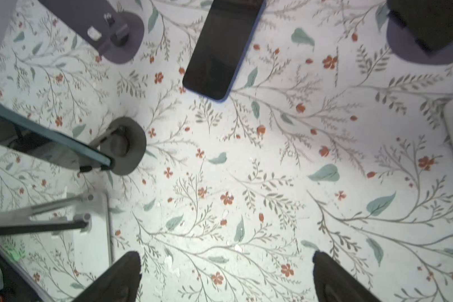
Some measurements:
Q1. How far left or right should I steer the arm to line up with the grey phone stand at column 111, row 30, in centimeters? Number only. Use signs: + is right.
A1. -15.9

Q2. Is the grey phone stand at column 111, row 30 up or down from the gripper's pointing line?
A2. up

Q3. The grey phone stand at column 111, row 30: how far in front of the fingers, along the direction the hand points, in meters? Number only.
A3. 0.250

